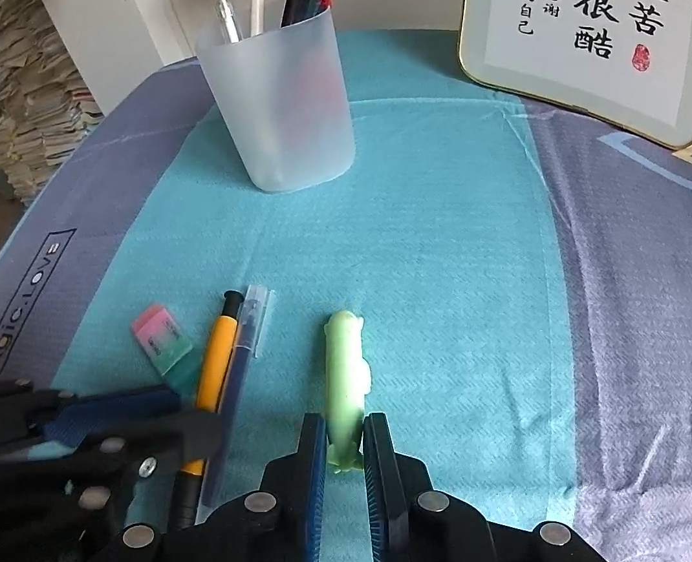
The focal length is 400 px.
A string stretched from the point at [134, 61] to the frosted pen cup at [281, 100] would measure 0.65 meters.
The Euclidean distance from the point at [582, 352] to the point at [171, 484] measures 0.17 meters.
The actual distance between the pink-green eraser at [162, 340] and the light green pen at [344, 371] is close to 0.09 meters.
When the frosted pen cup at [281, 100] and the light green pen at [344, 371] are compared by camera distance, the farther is the frosted pen cup.
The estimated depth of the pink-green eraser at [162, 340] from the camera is 0.17 meters.
